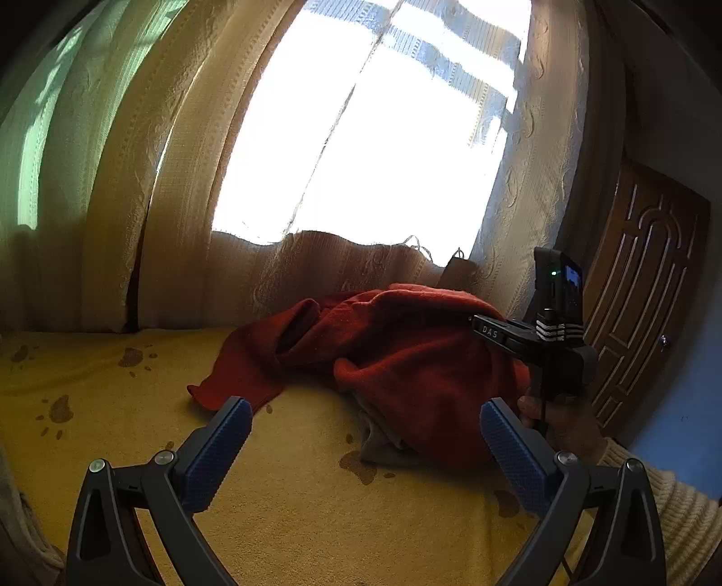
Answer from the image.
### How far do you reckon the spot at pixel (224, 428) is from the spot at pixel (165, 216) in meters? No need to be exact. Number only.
0.30

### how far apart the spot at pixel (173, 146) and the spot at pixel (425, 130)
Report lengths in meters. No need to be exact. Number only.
0.38

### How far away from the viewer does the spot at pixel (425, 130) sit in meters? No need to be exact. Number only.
0.39

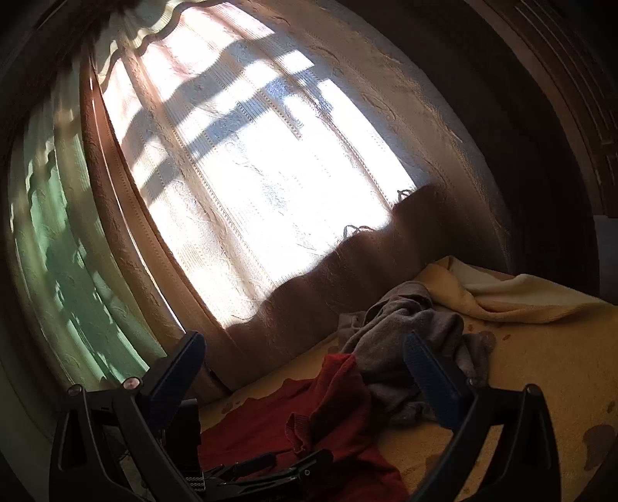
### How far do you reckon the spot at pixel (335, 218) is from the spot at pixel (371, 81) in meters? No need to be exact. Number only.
0.32

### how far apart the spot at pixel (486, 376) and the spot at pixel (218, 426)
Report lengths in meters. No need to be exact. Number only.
0.49

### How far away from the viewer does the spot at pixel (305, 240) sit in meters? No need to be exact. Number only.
0.49

